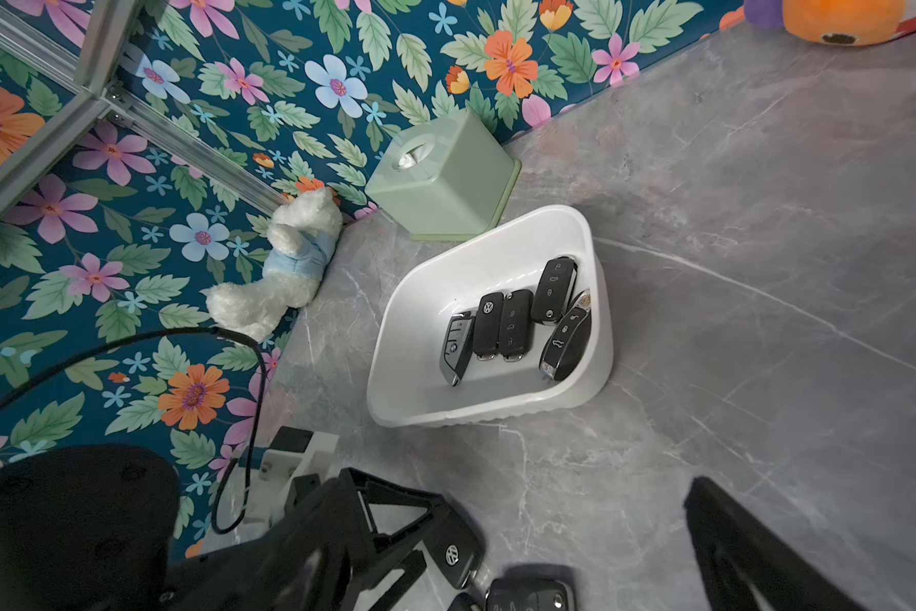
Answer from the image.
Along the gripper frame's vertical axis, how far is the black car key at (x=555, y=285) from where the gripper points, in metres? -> 0.044 m down
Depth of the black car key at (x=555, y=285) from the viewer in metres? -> 0.321 m
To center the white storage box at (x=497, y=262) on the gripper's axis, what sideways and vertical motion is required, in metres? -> 0.012 m to the left; 0.040 m down
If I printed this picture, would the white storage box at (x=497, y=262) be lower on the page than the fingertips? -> no
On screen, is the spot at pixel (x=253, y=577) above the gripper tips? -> no
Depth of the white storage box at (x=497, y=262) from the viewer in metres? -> 0.362 m
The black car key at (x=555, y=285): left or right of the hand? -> right
